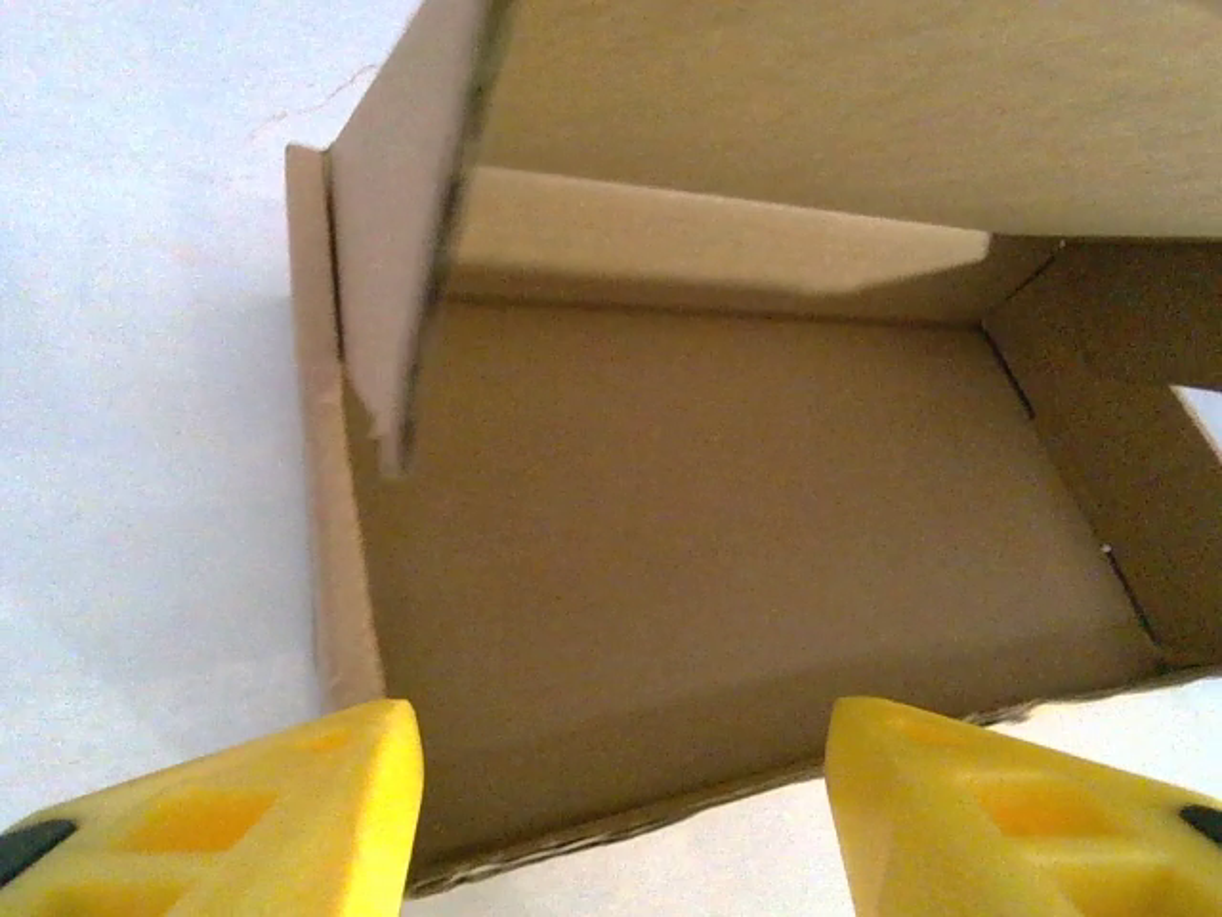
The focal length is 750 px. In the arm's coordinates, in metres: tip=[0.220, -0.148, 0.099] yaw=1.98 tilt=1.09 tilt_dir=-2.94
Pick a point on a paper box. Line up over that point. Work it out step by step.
Paper box: at (726, 499)
Where the gripper would land: (475, 836)
Gap right in the image ≈ 0.066 m
Gap up in the image ≈ 0.095 m
Image right, in the arm's axes = (cos(yaw), sin(yaw)) = (cos(1.98), sin(1.98)) = (-0.398, 0.917)
Image up, in the arm's axes = (-sin(yaw), cos(yaw)) = (-0.917, -0.398)
Move = gap right × image right + gap up × image up = 0.066 × (-0.398, 0.917) + 0.095 × (-0.917, -0.398) = (-0.113, 0.023) m
New position = tip + move = (0.220, -0.148) + (-0.113, 0.023) = (0.107, -0.125) m
Distance to move = √((-0.113)² + 0.023²) = 0.115 m
Lined up already (within 0.02 m)? 0.115 ≥ 0.02, so no
